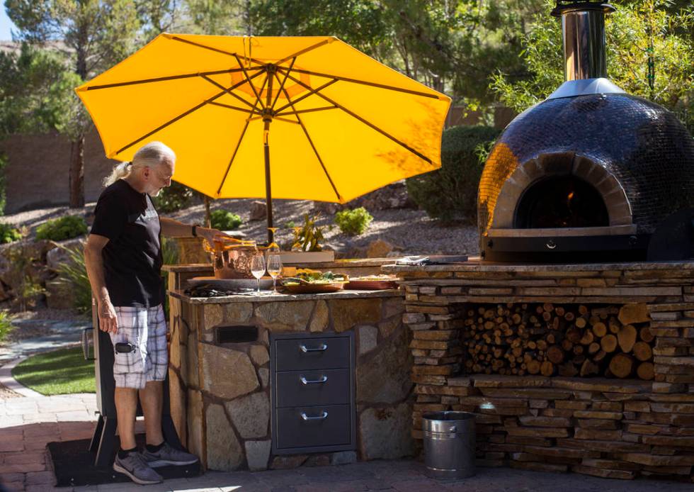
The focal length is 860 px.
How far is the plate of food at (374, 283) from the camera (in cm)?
549.2
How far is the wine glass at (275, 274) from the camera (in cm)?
529.3
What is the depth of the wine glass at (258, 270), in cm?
517.2
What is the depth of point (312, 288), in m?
5.246
